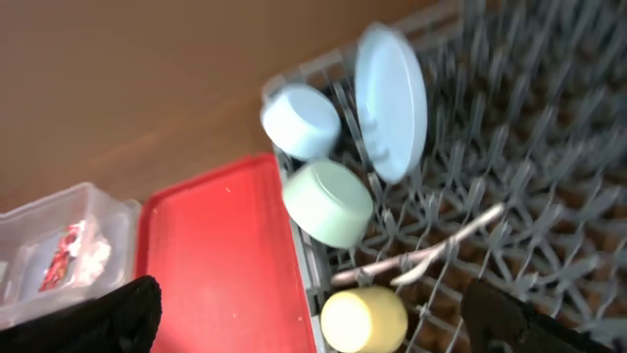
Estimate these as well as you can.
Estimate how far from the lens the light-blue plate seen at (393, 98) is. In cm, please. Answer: 42.3 cm
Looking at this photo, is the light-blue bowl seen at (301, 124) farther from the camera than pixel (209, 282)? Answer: no
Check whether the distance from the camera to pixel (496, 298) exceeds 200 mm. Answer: no
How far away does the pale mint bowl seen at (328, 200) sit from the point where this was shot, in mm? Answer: 356 mm
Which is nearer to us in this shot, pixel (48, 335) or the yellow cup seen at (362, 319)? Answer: pixel (48, 335)
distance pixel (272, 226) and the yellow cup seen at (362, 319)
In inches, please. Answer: 9.4 in
